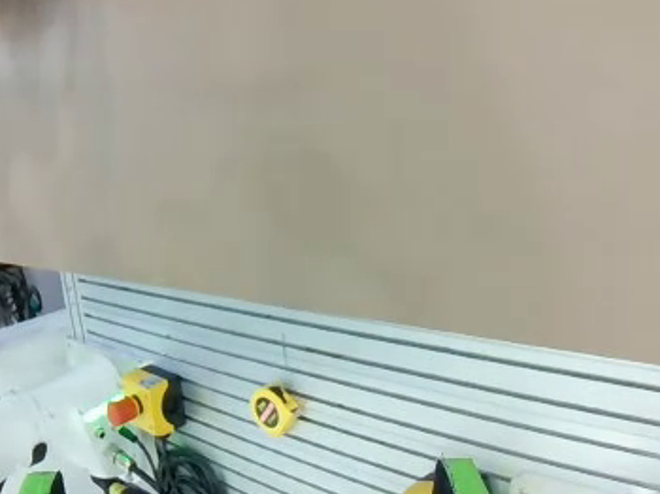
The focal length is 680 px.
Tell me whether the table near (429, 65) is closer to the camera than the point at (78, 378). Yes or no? Yes.
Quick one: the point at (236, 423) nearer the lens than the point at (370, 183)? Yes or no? No.
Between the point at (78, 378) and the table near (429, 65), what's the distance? 80cm.
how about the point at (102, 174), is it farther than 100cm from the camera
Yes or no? No.
